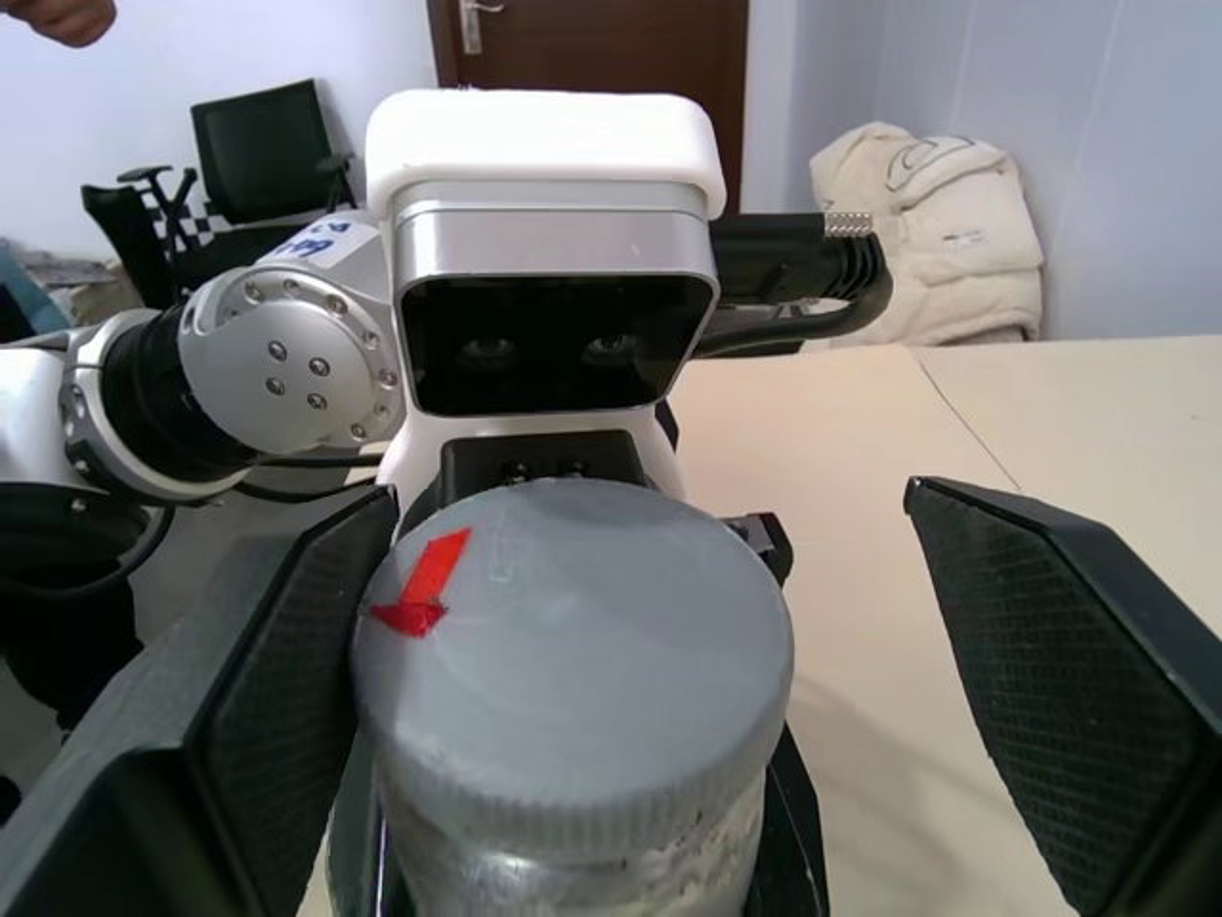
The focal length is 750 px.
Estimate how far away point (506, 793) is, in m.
0.063
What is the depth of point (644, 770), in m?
0.063
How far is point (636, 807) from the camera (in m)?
0.062
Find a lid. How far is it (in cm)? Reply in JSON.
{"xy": [575, 648], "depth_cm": 7.1}
